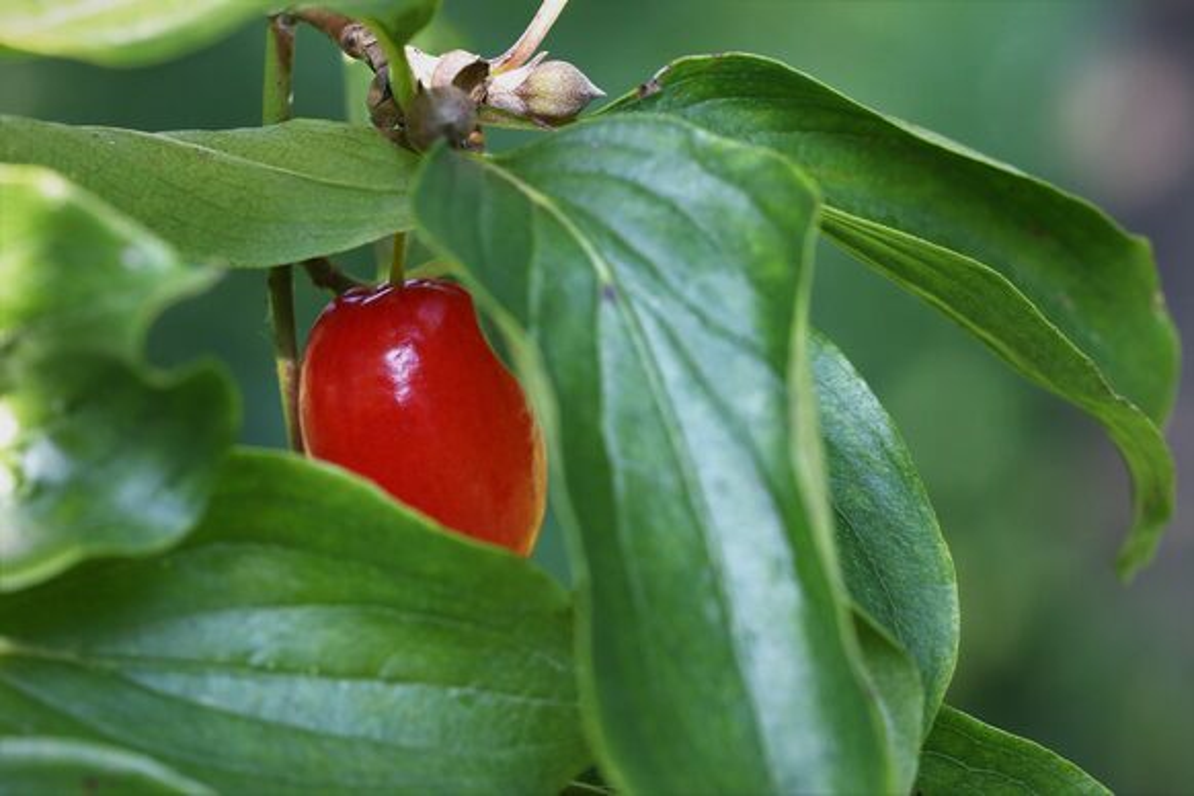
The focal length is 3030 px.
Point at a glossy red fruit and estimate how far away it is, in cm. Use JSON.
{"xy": [425, 409], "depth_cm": 15.9}
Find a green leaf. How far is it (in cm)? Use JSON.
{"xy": [969, 249], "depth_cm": 16.6}
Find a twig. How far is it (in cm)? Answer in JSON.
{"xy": [282, 273], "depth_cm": 16.0}
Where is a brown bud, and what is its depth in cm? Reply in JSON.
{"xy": [542, 91], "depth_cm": 16.2}
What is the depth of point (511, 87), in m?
0.16
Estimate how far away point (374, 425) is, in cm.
16.0
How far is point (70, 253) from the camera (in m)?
0.13
